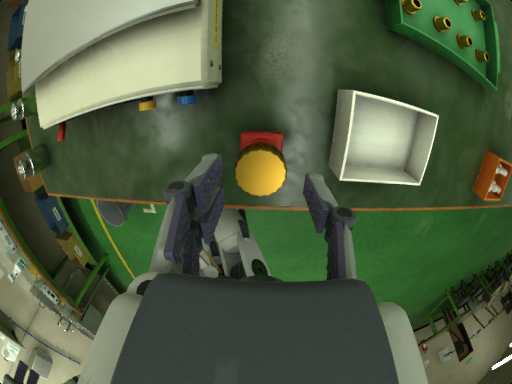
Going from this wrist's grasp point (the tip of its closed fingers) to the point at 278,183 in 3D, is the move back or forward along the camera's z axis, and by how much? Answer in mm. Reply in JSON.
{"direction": "forward", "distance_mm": 28}

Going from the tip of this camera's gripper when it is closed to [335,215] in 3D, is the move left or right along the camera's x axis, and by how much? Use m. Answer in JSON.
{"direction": "right", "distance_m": 0.036}

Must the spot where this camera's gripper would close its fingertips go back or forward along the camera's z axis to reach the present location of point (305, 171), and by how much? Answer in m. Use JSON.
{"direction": "forward", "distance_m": 0.090}

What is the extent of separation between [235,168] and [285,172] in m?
0.041

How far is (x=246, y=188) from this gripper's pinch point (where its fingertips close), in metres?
0.034

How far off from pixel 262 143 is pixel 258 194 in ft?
0.144

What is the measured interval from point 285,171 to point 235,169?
4.1cm

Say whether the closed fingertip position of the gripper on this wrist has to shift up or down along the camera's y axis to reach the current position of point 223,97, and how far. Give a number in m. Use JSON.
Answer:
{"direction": "up", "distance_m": 0.100}

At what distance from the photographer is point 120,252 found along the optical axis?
1623 millimetres

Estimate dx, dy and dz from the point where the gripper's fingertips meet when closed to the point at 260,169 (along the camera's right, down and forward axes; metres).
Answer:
(-0.001, -0.019, 0.022)

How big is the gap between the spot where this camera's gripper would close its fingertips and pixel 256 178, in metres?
0.029

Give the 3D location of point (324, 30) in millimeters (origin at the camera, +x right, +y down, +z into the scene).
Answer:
(70, -166, 139)

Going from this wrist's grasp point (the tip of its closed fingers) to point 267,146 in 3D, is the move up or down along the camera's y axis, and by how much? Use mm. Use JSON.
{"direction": "up", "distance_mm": 38}

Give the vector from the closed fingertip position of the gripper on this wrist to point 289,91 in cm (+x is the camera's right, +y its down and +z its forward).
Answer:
(2.9, -10.4, 4.5)

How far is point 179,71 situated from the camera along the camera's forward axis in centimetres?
11.5

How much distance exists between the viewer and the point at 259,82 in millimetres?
174

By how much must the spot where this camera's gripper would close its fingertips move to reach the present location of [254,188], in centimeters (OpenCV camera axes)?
(-0.6, -0.4, 3.1)

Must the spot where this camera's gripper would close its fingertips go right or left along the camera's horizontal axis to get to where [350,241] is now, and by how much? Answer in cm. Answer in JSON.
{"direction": "right", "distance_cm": 4.0}

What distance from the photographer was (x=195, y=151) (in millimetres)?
216

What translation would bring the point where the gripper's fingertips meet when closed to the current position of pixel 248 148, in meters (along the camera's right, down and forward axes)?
(-0.011, -0.036, 0.022)
